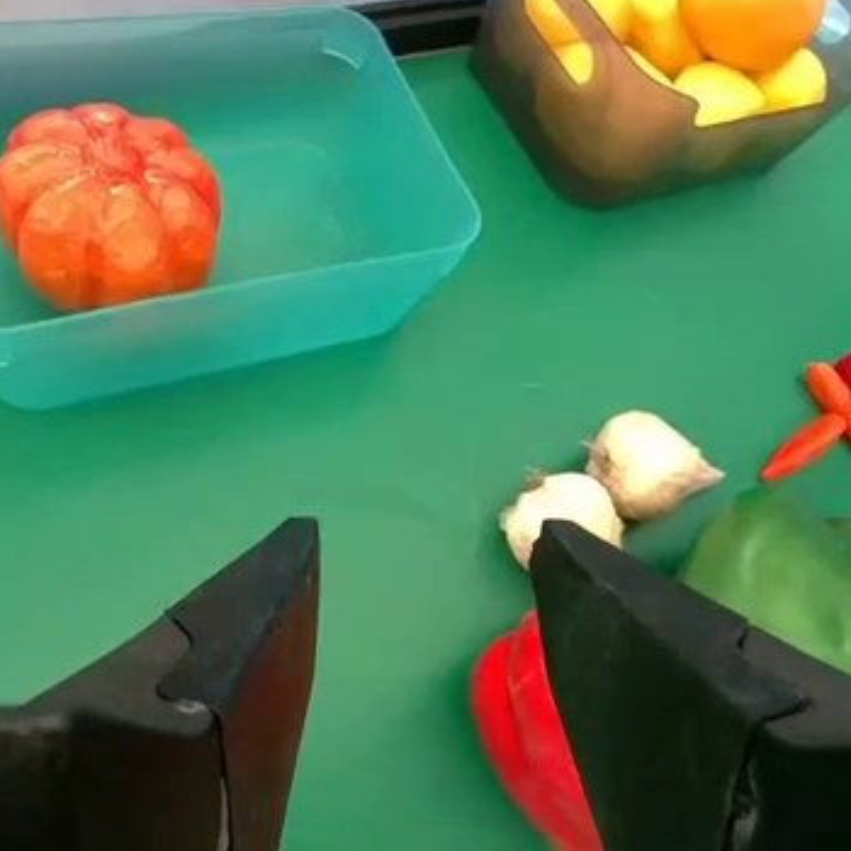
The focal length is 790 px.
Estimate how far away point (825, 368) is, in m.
0.378
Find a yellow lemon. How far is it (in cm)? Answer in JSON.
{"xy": [711, 74], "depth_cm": 39.9}
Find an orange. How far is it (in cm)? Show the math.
Pixel: (750, 13)
Edge pixels: (686, 24), (818, 24)
Apparent size = 818 - 686 = 132 px
Actual size ~ 6.4 cm
Distance = focal length * actual size / apparent size = 790 * 6.4 / 132 = 38.3 cm
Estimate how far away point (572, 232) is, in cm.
39.3
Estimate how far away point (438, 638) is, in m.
0.282
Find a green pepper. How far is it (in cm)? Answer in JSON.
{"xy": [808, 572], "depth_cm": 25.6}
